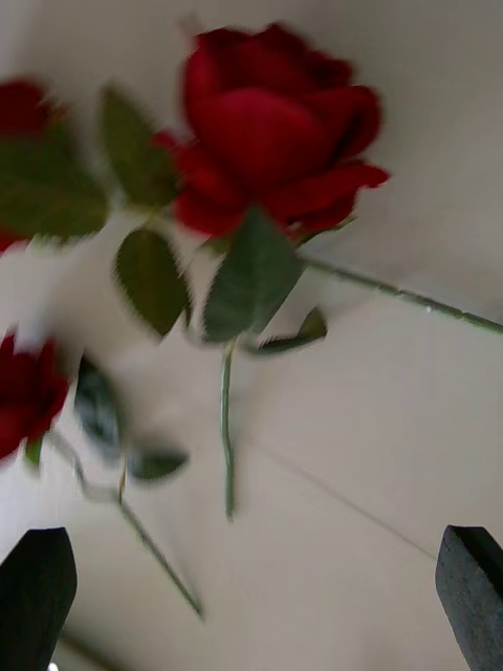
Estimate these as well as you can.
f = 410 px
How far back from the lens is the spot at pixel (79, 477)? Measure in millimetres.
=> Approx. 365 mm.
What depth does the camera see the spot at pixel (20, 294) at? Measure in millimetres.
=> Approx. 283 mm.
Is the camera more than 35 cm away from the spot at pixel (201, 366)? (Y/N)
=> N.
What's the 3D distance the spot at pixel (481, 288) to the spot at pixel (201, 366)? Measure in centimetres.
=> Approx. 16.1 cm.
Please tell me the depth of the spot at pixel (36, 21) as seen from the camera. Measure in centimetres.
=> Approx. 19.5 cm.
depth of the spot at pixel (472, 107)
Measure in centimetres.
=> Approx. 15.9 cm.
